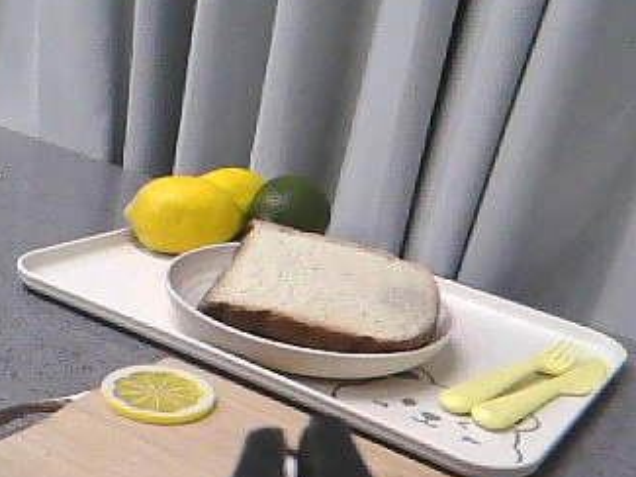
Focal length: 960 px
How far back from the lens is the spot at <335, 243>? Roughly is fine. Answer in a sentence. From the viewpoint of this photo, the spot at <335, 243> is 0.65 meters away.
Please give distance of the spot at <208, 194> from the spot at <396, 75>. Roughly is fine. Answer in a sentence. The segment joining the spot at <208, 194> and the spot at <396, 75> has a length of 0.20 meters.
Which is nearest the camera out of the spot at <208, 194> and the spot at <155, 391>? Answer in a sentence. Out of the spot at <208, 194> and the spot at <155, 391>, closest to the camera is the spot at <155, 391>.
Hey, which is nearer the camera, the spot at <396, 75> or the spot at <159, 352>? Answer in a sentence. Of the spot at <396, 75> and the spot at <159, 352>, the shallower in depth is the spot at <159, 352>.
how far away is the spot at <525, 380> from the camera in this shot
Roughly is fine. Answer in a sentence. The distance between the lens and the spot at <525, 380> is 0.64 meters.
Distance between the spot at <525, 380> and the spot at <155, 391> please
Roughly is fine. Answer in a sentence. A straight line from the spot at <525, 380> to the spot at <155, 391> would be 0.26 meters long.
